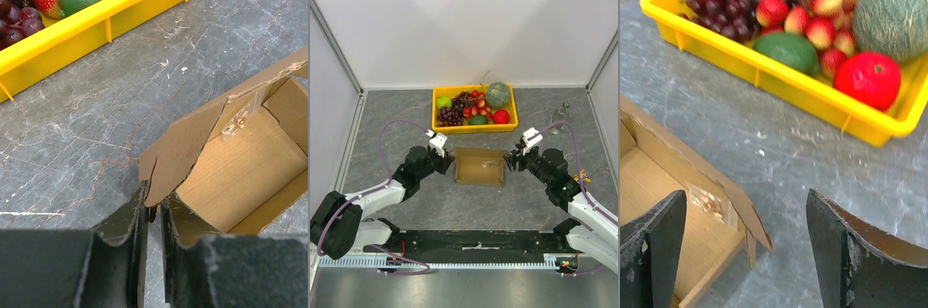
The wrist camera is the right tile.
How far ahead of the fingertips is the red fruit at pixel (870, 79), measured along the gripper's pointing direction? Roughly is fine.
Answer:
approx. 20 centimeters
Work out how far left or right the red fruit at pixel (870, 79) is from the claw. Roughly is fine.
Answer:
14 centimeters right
